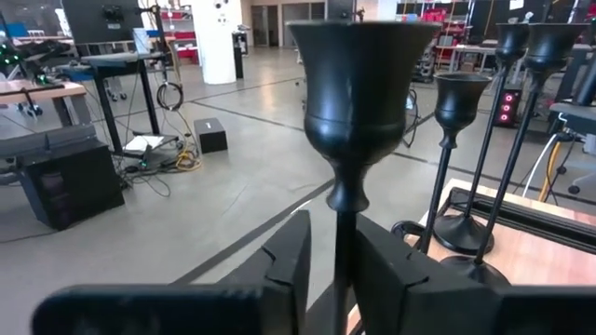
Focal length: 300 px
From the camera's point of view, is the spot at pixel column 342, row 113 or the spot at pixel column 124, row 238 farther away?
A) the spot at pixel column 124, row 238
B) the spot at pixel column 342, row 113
A) the spot at pixel column 124, row 238

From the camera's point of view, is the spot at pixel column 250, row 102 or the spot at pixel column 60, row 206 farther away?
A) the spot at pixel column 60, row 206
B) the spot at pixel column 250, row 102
B) the spot at pixel column 250, row 102

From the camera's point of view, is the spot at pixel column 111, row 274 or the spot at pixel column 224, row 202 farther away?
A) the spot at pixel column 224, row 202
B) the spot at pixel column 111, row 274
A) the spot at pixel column 224, row 202

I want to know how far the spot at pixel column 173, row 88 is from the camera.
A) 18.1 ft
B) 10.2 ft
B) 10.2 ft

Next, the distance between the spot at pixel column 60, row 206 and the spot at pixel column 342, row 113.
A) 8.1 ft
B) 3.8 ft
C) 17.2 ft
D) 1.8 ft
A) 8.1 ft

